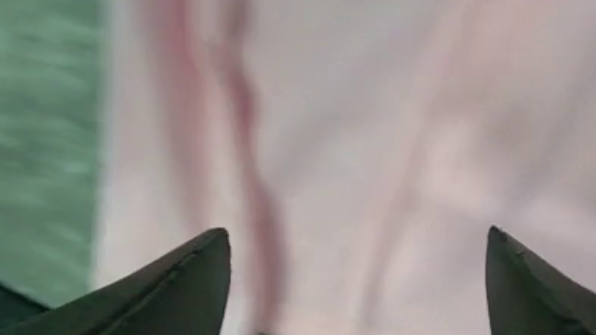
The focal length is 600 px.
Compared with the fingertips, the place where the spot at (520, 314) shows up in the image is lower.
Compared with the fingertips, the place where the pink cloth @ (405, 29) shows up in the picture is higher.
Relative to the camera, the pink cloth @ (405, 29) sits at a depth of 22.4 cm.
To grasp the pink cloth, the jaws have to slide right.
